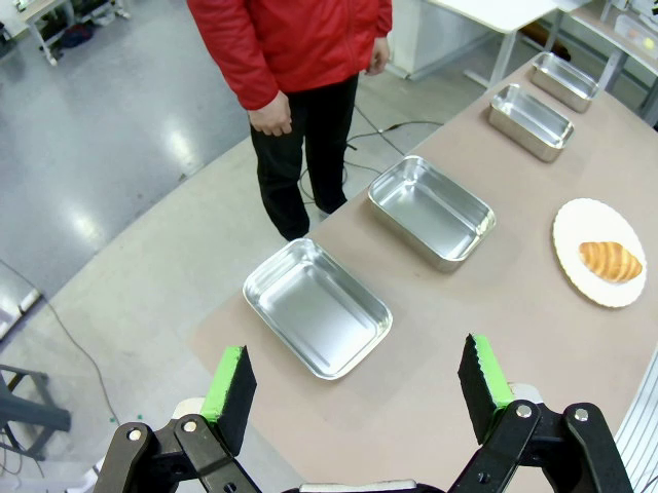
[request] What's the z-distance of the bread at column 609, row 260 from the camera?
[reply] 51.1cm
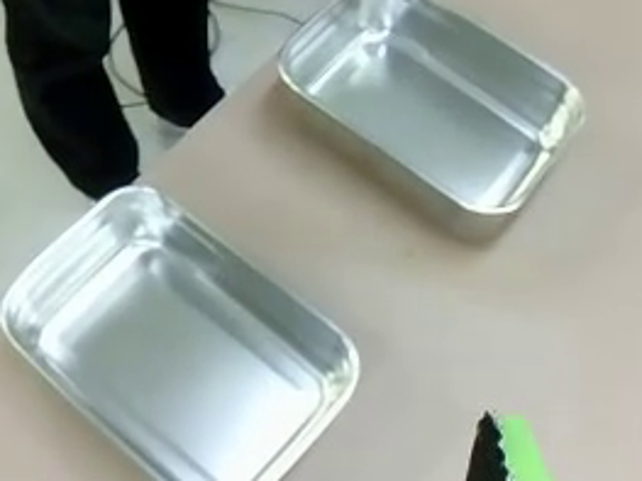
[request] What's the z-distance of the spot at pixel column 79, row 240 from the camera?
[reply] 50.2cm
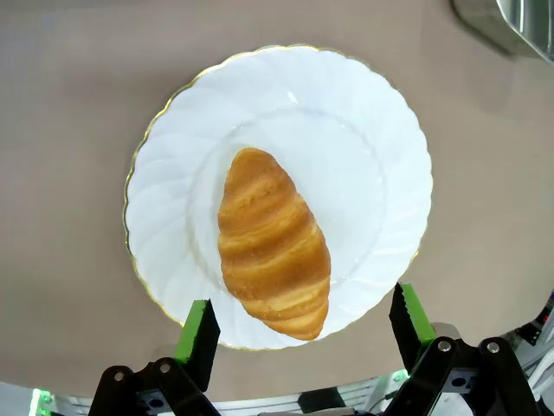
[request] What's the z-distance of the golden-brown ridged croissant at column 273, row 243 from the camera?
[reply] 17.8cm
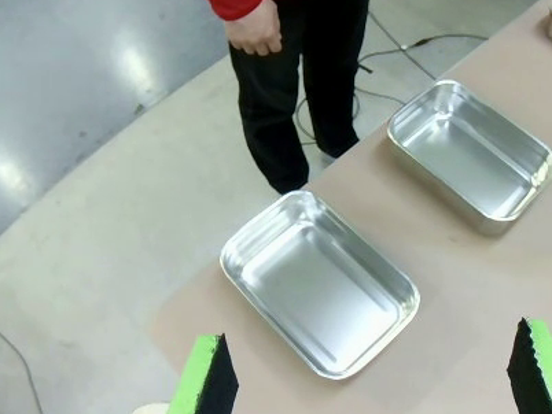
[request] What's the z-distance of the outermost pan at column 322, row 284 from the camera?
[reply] 53.0cm
